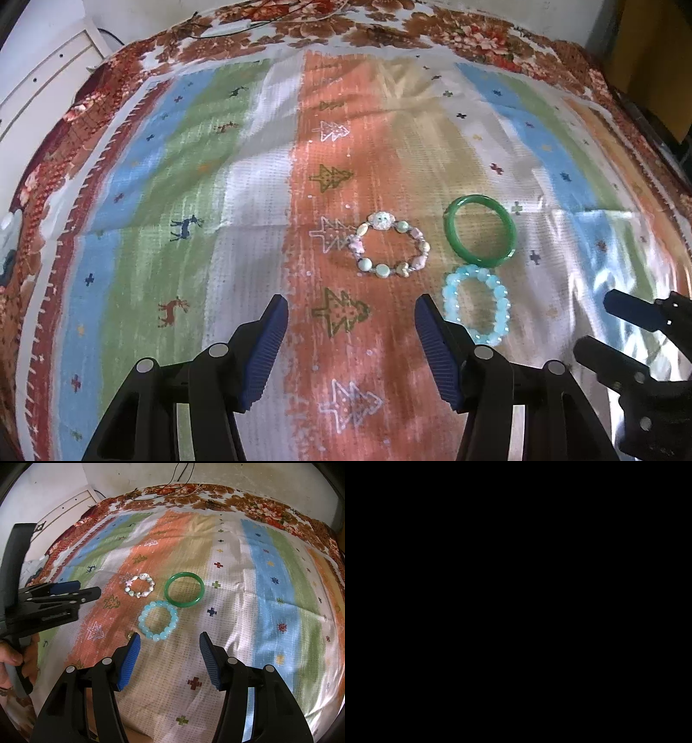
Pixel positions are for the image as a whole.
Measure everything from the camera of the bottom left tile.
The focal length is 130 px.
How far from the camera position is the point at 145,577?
27.2cm

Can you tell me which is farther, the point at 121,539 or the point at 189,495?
the point at 189,495

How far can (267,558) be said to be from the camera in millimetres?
268

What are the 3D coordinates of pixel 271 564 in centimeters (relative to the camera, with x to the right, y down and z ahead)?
(25.5, -10.1, 25.7)

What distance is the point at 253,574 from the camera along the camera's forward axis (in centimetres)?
24.0

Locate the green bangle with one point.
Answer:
[184, 590]

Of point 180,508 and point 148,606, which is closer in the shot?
point 148,606

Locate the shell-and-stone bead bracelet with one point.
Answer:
(140, 589)

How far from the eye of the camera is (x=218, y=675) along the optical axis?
7.0 centimetres

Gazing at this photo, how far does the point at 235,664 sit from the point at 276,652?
0.17 meters

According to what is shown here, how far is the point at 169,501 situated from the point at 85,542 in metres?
0.48

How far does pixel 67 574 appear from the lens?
0.34m

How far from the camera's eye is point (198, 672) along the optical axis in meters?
0.17

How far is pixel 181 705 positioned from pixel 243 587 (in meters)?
0.23

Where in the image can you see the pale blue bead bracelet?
(158,621)

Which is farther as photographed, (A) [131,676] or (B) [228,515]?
(B) [228,515]

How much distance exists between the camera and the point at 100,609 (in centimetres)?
24.1

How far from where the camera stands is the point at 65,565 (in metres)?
0.38

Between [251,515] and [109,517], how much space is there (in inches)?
29.08

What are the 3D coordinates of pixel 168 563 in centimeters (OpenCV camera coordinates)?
(-0.7, -9.0, 28.8)
